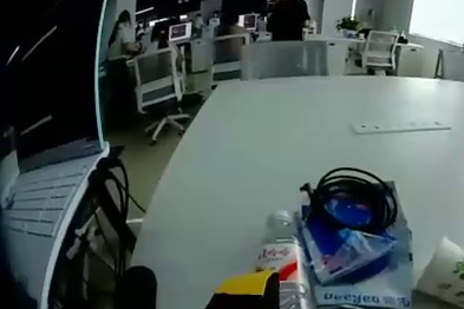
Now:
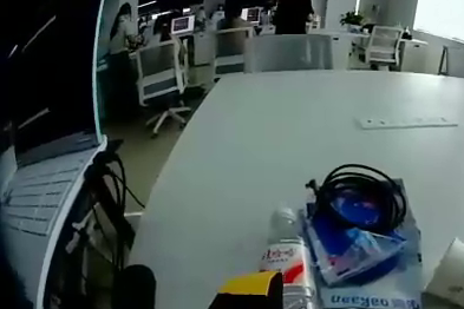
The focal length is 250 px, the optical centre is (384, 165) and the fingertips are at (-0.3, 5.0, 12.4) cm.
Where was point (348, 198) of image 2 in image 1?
[342, 201]
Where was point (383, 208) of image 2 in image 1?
[375, 209]
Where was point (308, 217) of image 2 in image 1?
[303, 219]
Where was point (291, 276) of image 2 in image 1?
[285, 273]
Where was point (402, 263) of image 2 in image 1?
[393, 262]
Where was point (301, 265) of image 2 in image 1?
[295, 263]
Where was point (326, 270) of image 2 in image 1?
[320, 269]
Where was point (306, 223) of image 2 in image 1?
[301, 224]
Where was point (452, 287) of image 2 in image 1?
[441, 284]
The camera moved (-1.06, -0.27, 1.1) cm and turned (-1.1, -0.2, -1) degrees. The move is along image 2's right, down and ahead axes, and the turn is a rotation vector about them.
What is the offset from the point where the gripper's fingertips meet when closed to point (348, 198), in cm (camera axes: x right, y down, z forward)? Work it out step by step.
In image 1: (342, 201)
Lens distortion: small
Corrected for the turn = (342, 201) rotated by (1.1, 0.2, 1) degrees = (342, 195)
Parallax in x = 342 - 348 = -6 px, too small to triangulate
Depth ≈ 34.2 cm
Right of the camera = (x - centre x) · depth / focal length = (348 - 384) · 34.2 / 250 = -4.9 cm
Down from the camera = (y - centre y) · depth / focal length = (198 - 165) · 34.2 / 250 = 4.5 cm
Offset = (right, down, depth) - fingertips = (-4.9, 4.5, 34.2) - (-0.3, 5.0, 12.4) = (-4.6, -0.5, 21.8) cm
Between the fingers? no
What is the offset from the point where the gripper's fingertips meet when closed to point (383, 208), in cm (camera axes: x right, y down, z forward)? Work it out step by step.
In image 1: (375, 209)
Lens distortion: small
Corrected for the turn = (375, 209) rotated by (1.1, 0.2, 1) degrees = (375, 204)
Parallax in x = 375 - 383 = -8 px, too small to triangulate
Depth ≈ 33.5 cm
Right of the camera = (x - centre x) · depth / focal length = (383 - 384) · 33.5 / 250 = -0.1 cm
Down from the camera = (y - centre y) · depth / focal length = (208 - 165) · 33.5 / 250 = 5.8 cm
Offset = (right, down, depth) - fingertips = (-0.1, 5.8, 33.5) - (-0.3, 5.0, 12.4) = (0.2, 0.8, 21.1) cm
Between the fingers? no
